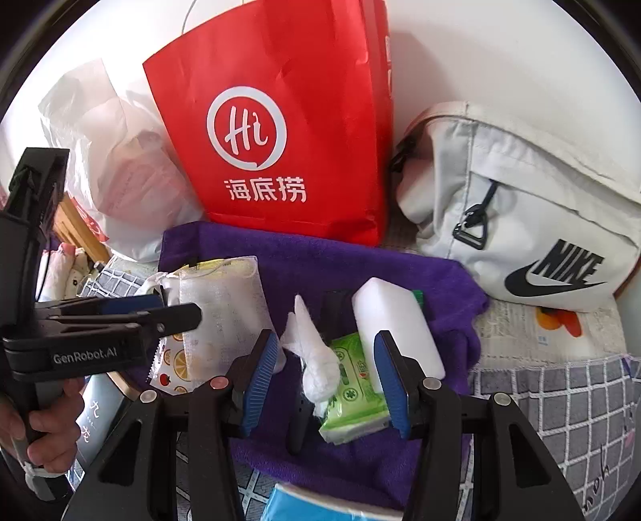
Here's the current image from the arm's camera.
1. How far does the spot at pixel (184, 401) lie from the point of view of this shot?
Close to 6.8 cm.
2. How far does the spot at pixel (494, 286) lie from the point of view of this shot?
Close to 20.1 cm.
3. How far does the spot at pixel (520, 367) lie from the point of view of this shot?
Close to 16.5 cm.
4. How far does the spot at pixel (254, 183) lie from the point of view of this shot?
Close to 22.8 cm.
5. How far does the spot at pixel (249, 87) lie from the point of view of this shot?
Close to 14.9 cm.
